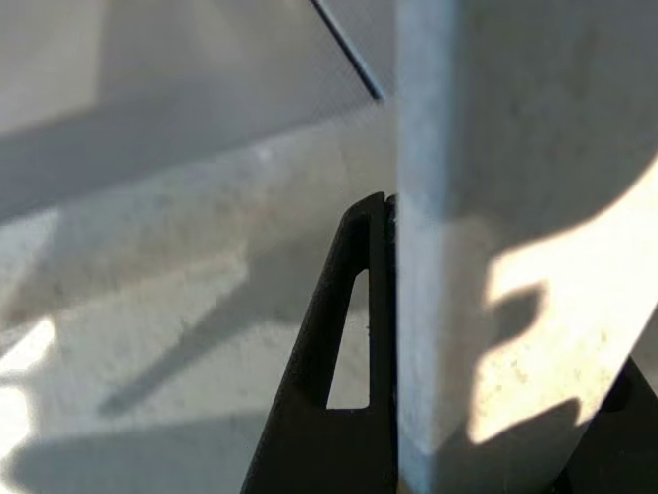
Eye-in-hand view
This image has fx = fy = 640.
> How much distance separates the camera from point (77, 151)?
~23.8 centimeters
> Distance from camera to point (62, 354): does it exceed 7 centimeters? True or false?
true
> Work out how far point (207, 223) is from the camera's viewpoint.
~15.3 centimeters
